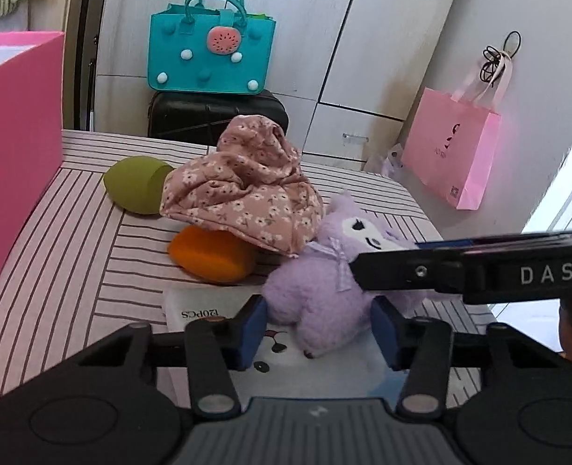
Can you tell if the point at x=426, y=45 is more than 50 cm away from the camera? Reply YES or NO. YES
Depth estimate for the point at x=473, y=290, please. Approx. 11.9 cm
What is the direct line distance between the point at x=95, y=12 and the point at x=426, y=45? Approx. 113.1 cm
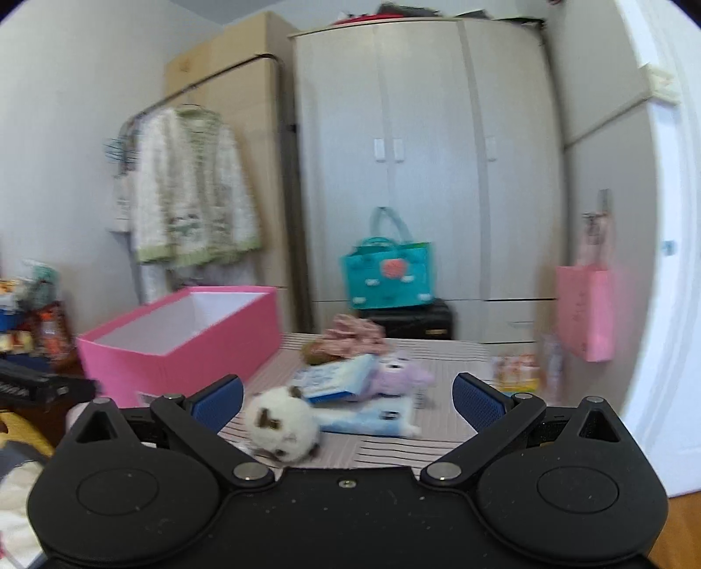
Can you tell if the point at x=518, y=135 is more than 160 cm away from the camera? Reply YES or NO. NO
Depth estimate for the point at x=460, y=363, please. Approx. 47.6 cm
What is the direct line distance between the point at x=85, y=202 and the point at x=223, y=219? Approx. 78.1 cm
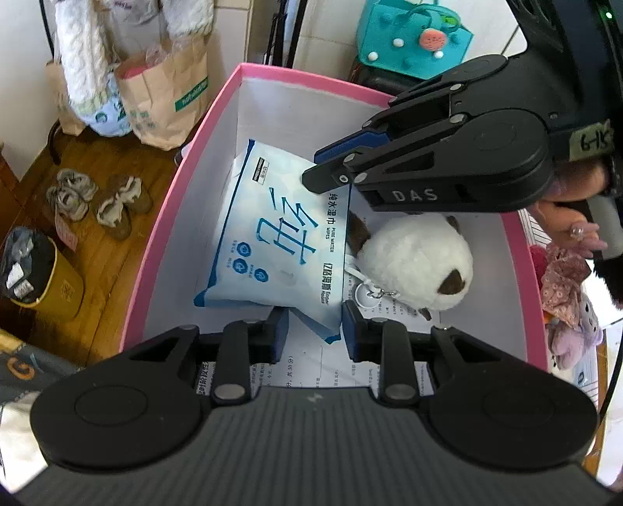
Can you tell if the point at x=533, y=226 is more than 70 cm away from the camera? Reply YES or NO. NO
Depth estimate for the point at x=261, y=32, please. Approx. 90.0 cm
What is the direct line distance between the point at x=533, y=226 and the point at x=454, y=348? Approx. 38.8 cm
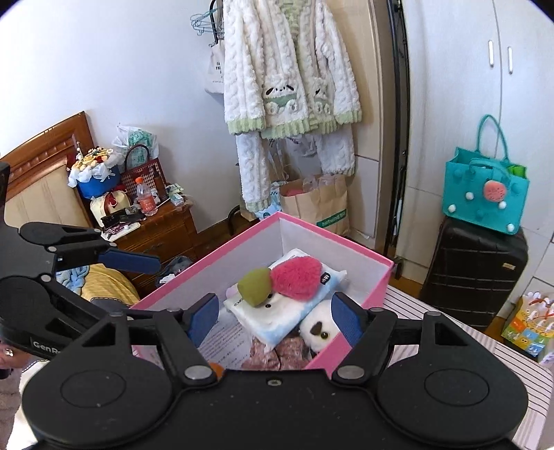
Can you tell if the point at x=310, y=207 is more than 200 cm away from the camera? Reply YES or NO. NO
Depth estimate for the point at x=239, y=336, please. Approx. 35.6 cm
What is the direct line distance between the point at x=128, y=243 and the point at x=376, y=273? Approx. 97.6 cm
